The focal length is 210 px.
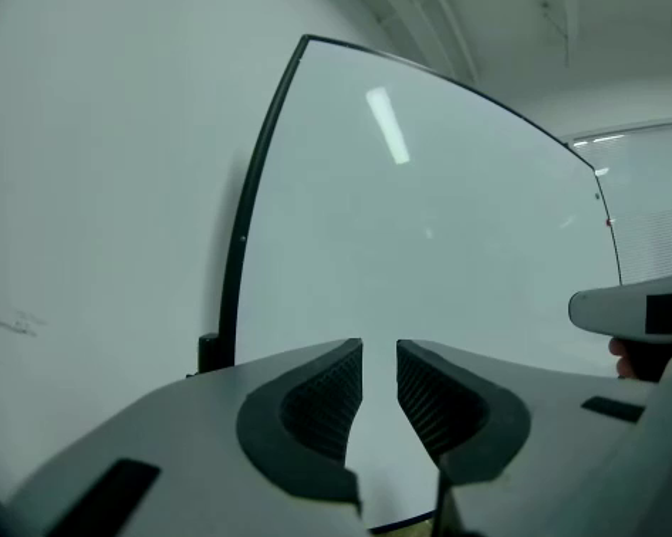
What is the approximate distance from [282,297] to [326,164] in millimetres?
185

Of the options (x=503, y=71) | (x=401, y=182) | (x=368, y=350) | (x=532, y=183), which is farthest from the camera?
(x=503, y=71)

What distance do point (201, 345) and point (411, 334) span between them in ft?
0.816

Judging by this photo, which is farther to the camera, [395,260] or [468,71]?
[468,71]

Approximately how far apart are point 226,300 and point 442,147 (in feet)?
1.341

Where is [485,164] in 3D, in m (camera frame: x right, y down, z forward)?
(0.292, -0.204, 0.327)

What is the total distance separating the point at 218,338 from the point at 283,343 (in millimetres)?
73

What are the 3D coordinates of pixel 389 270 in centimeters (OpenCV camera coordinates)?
(6.9, 0.4, 27.3)

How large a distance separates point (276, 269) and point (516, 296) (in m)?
0.392

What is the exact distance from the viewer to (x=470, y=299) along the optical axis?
286 millimetres

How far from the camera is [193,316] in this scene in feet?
1.404

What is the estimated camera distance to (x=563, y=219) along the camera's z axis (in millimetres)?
357

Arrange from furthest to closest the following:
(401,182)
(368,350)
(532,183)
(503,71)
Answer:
(503,71)
(532,183)
(401,182)
(368,350)

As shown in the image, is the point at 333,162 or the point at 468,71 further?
the point at 468,71

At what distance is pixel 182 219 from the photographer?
42.9 cm

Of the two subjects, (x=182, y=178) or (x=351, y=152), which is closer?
(x=351, y=152)

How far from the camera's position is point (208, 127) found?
1.480 ft

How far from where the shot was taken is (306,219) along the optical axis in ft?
0.870

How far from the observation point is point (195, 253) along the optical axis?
0.434 m

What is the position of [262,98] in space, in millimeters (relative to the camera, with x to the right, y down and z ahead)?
(-241, -487, 516)

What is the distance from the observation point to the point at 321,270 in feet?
0.856

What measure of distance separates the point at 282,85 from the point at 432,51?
85.67 inches

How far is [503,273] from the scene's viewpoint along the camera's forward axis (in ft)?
0.991
